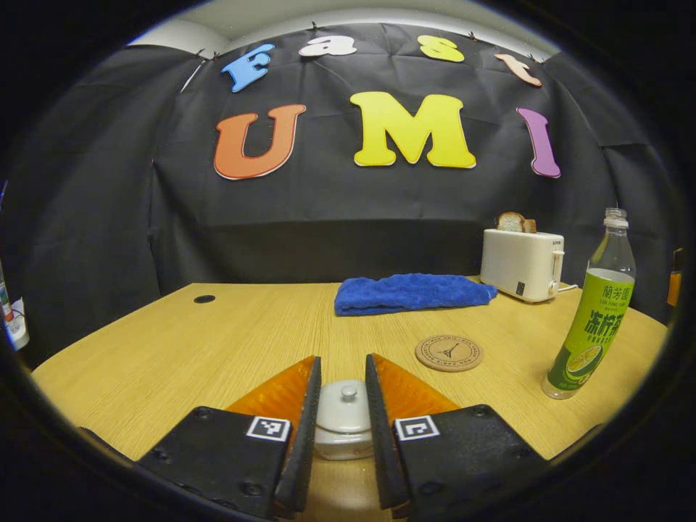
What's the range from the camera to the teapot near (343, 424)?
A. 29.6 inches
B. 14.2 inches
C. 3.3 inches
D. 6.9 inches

C

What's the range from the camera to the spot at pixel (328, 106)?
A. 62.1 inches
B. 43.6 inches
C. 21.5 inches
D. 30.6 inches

C

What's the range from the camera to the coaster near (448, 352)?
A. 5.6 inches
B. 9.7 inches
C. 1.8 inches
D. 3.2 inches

B

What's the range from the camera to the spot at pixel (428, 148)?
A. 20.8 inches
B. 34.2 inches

A

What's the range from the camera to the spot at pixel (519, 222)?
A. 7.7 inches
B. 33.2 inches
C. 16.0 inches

C

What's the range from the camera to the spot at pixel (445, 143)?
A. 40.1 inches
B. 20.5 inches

B

